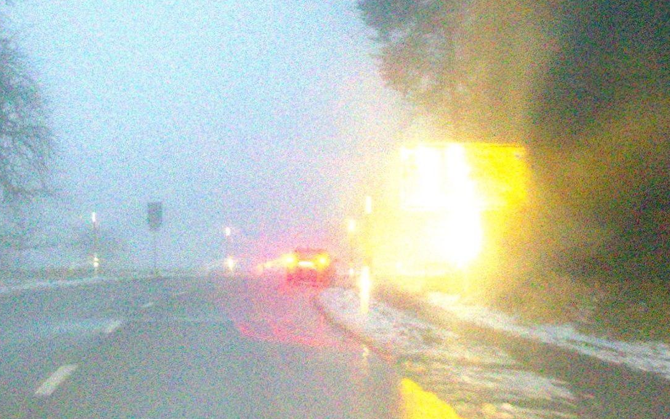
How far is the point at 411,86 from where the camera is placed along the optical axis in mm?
54830

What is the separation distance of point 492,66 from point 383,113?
3063 mm

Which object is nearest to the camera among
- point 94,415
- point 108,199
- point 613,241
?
point 94,415

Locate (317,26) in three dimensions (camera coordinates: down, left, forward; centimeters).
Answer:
(-470, 45, 5475)

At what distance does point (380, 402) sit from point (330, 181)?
19.2 feet

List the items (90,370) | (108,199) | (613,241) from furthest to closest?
(108,199) > (613,241) > (90,370)

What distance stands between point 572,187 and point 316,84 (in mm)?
7114

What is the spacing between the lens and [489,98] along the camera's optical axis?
54773 mm

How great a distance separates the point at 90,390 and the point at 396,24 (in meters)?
36.3

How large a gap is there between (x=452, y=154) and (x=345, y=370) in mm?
6239

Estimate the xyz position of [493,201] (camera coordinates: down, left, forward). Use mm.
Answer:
(-192, -4101, 54802)

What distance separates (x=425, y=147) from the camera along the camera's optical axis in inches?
2160

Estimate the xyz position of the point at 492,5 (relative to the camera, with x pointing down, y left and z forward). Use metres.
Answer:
(-5.21, -4.05, 54.57)

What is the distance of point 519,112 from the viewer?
5470cm

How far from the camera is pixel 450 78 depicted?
2158 inches

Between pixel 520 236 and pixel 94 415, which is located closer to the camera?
pixel 94 415

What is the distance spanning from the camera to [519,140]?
54.7 metres

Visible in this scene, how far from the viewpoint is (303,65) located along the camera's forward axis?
180 ft

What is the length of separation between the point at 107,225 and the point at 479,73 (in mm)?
20927

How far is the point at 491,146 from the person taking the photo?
54771 millimetres

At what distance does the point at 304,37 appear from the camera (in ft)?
180

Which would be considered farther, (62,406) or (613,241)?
(613,241)

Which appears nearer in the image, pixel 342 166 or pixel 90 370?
pixel 90 370
